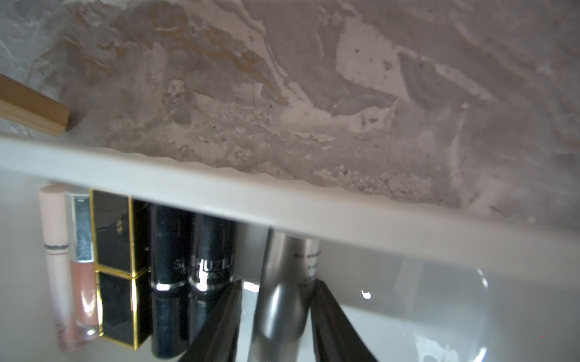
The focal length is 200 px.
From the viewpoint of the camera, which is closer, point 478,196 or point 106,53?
point 478,196

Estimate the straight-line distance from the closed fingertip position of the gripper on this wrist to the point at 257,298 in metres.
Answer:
0.016

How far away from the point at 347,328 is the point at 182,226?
2.92 inches

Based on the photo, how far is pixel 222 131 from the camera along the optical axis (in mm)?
99

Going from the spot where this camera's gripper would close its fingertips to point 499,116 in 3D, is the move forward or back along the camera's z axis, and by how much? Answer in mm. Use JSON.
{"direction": "back", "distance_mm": 18}

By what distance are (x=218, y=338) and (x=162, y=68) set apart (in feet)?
0.369

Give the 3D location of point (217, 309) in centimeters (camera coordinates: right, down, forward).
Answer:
(-2.2, 4.5, 7.4)

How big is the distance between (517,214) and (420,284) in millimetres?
44

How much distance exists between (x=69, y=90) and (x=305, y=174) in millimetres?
141

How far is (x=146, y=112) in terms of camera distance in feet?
0.351

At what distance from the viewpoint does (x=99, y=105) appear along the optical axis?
112 millimetres

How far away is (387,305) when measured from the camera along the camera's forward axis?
0.091 meters

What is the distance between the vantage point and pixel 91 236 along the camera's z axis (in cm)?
10.1

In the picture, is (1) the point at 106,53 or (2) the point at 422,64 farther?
(1) the point at 106,53

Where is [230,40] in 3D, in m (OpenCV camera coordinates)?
(-0.022, -0.059, 0.092)

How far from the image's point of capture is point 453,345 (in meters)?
0.085

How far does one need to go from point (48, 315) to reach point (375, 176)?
0.188 meters

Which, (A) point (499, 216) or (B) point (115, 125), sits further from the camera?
(B) point (115, 125)

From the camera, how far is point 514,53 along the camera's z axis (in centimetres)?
7.3

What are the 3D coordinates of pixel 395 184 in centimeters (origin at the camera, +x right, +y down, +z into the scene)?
(5.0, 0.2, 8.7)

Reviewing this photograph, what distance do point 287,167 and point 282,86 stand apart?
34 millimetres

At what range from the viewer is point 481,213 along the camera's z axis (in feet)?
0.269

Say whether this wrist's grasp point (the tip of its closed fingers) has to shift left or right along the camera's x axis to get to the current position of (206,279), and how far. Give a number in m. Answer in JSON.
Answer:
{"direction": "left", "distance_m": 0.036}

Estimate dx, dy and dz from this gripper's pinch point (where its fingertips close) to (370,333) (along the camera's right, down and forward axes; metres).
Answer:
(0.038, 0.017, 0.000)

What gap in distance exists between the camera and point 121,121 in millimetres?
111
